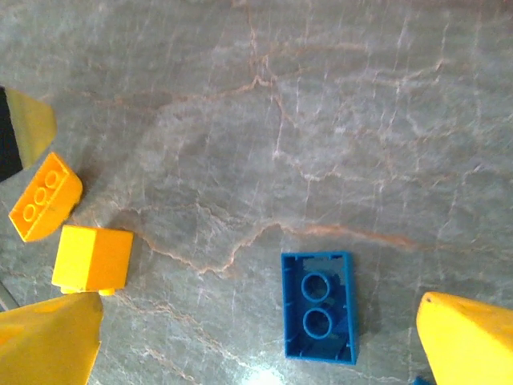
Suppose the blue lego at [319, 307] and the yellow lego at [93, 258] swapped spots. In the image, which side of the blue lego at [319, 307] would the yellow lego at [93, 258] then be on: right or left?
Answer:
Right.
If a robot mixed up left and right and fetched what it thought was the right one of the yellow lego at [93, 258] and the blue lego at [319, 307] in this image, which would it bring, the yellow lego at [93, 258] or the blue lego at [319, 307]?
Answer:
The yellow lego.
